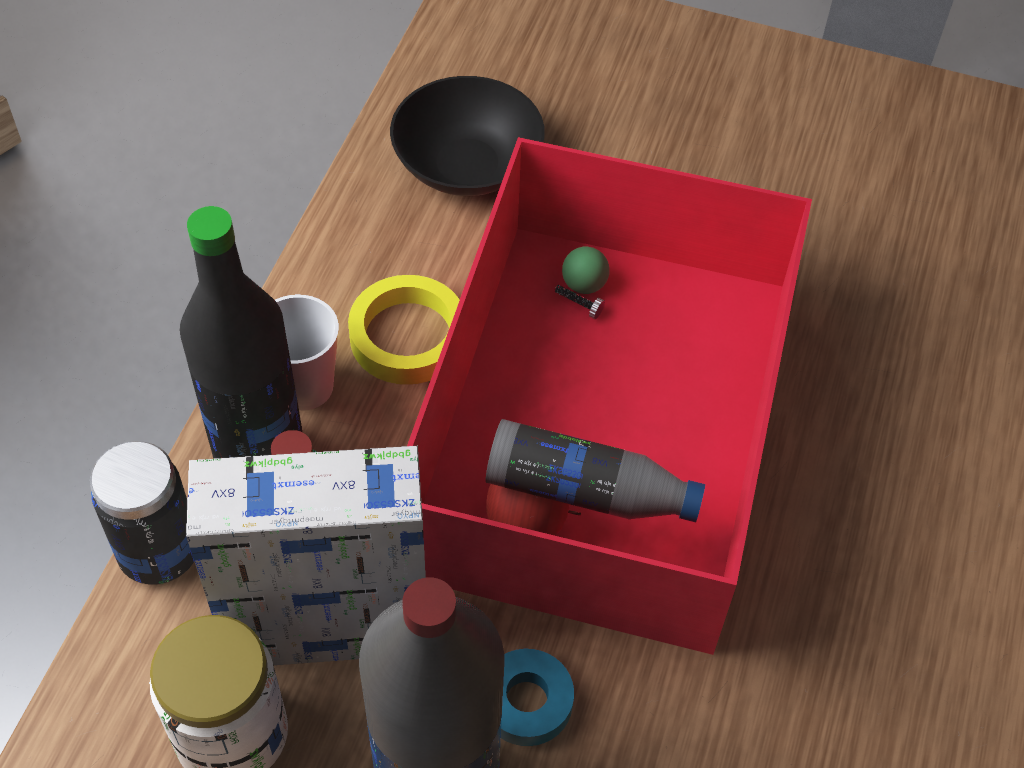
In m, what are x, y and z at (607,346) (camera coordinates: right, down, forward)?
(0.085, -0.033, 1.309)

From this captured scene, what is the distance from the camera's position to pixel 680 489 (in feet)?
3.62

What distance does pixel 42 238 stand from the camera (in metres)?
2.48

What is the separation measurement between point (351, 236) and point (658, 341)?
305 millimetres

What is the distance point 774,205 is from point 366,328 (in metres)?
0.37

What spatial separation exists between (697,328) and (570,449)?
269 mm

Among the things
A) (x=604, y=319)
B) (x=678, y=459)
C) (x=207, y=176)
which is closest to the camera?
(x=678, y=459)

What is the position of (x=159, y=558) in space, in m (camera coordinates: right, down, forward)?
(-0.271, 0.134, 1.132)

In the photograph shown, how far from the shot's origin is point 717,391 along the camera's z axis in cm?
128.5

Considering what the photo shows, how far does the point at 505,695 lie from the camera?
110.4 centimetres

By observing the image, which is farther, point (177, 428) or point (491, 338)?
point (177, 428)

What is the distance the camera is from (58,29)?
2.77 metres

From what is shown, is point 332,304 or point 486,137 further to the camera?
point 486,137

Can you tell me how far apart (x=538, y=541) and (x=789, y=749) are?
250mm

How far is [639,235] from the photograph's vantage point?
134.7cm

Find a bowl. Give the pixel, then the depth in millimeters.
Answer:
(463, 132), 1450 millimeters

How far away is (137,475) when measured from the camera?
108.8 cm

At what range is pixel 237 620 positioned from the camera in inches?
40.17
